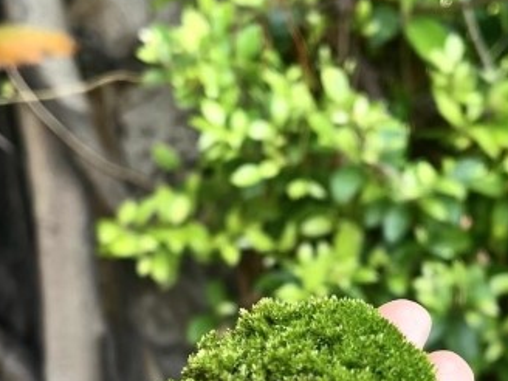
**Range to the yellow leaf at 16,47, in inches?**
17

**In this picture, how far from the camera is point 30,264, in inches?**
19

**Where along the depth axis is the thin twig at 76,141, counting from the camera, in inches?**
18

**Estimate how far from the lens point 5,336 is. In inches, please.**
20

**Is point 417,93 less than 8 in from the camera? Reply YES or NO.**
NO

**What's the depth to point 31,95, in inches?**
17

